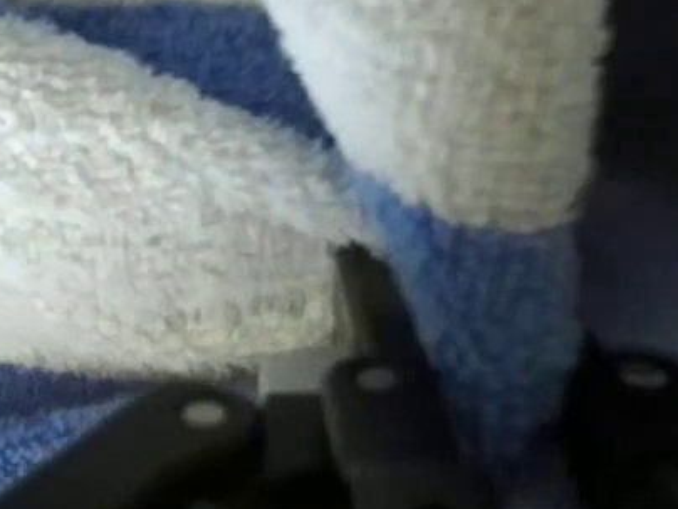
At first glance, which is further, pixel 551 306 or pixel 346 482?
pixel 551 306

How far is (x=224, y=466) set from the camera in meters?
0.12

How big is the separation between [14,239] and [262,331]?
1.56 inches

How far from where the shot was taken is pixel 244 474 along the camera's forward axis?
0.388ft

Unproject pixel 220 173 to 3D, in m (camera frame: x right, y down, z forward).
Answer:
(-0.017, -0.012, 0.176)

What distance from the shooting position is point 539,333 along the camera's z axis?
0.14 meters

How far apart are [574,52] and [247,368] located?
7.1cm

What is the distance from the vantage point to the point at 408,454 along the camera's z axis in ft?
0.36

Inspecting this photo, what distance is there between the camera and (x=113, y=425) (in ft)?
0.39

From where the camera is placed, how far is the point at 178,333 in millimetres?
182

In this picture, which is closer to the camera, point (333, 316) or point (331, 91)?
point (331, 91)

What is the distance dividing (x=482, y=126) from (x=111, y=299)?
0.07 metres

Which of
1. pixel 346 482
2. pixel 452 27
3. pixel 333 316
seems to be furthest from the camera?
pixel 333 316

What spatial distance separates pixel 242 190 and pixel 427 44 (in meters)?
0.05

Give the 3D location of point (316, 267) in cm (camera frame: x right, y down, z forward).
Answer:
(-0.3, 0.2, 17.7)

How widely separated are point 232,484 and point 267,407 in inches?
0.62

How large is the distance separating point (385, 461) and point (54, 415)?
9.4 cm

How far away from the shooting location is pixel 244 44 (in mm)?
185

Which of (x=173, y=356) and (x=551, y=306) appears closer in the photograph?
(x=551, y=306)

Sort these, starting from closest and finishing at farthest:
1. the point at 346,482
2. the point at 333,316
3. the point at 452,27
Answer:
the point at 346,482, the point at 452,27, the point at 333,316

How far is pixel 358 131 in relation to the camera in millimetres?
143

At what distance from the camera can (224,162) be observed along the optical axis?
176 mm

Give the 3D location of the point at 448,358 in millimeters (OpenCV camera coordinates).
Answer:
(12, 12, 146)
